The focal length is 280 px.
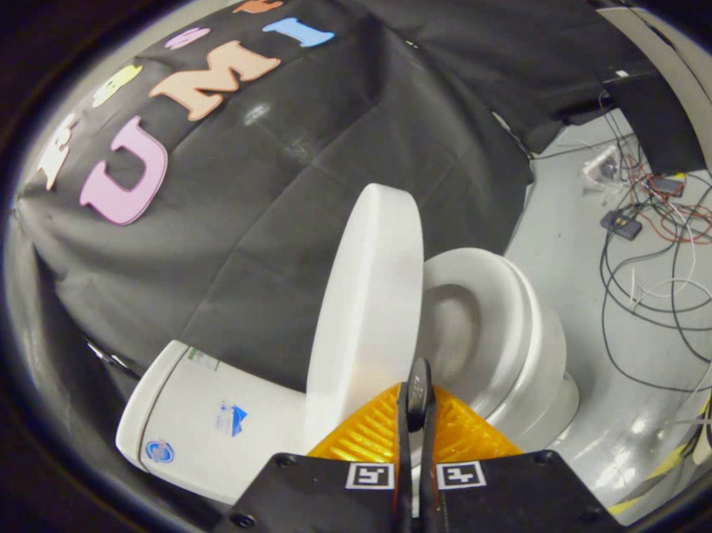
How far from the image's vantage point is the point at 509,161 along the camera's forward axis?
0.887 meters

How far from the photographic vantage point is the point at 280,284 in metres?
0.707

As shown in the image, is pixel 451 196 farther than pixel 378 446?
Yes

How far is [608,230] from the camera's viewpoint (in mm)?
469

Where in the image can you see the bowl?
(552, 388)

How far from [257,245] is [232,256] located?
75 mm

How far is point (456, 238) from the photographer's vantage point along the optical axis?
33.13 inches

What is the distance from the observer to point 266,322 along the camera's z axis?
698 millimetres

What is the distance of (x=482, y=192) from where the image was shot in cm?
85.5

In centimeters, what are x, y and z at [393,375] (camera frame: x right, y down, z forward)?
(1.7, 6.4, 13.1)

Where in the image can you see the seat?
(496, 320)

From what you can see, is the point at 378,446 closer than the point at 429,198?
Yes

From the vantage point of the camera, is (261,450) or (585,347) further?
(585,347)

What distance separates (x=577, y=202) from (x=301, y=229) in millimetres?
816

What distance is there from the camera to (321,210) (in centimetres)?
72.9

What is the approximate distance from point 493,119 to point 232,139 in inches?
36.70

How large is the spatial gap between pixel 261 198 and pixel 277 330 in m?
0.394

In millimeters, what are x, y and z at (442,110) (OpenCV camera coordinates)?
(264, -637, 798)

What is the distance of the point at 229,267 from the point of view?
2.189ft

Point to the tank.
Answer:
[208,413]
